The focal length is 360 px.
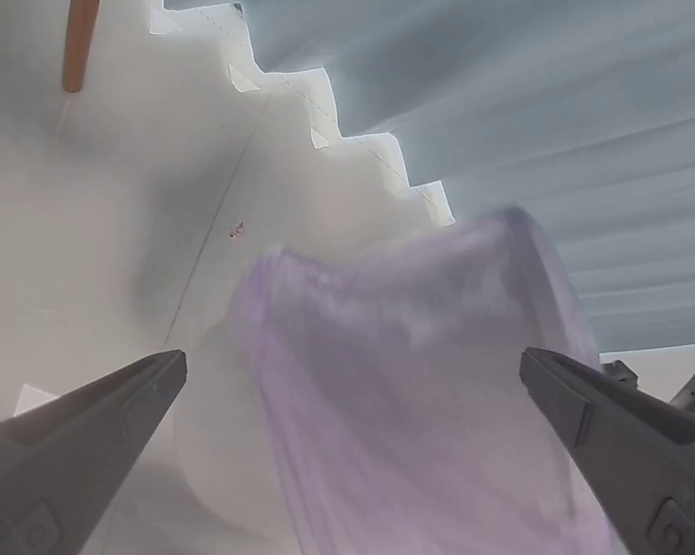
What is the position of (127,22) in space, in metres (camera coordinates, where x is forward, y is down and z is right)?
(0.388, -0.357, -0.335)

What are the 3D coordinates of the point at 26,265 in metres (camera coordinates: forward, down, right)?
(0.325, 0.008, -0.358)

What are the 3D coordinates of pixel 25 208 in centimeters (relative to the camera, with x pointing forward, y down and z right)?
(32.2, -5.6, -36.8)

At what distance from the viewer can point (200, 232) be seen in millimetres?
483

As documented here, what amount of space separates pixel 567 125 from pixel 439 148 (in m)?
0.263

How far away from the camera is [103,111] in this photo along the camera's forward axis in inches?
14.96

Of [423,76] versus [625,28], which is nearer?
[625,28]

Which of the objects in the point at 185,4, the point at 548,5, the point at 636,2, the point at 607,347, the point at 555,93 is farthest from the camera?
the point at 607,347

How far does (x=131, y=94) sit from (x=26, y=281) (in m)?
0.281

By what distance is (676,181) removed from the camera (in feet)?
1.757

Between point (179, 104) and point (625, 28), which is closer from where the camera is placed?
point (625, 28)

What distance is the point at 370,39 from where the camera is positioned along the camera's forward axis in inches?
20.28

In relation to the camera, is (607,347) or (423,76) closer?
(423,76)

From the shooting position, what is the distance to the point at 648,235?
75.4 centimetres

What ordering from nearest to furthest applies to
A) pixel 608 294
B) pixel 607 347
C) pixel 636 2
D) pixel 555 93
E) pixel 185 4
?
pixel 636 2
pixel 185 4
pixel 555 93
pixel 608 294
pixel 607 347

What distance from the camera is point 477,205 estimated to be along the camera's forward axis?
2.791 feet

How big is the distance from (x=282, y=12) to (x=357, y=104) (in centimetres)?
21.6

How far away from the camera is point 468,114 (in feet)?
2.052

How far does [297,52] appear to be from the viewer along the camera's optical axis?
475 mm

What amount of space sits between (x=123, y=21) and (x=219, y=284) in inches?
16.55

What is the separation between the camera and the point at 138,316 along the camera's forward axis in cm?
41.9

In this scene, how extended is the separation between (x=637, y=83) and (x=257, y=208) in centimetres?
64.5

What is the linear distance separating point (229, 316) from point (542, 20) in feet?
1.918
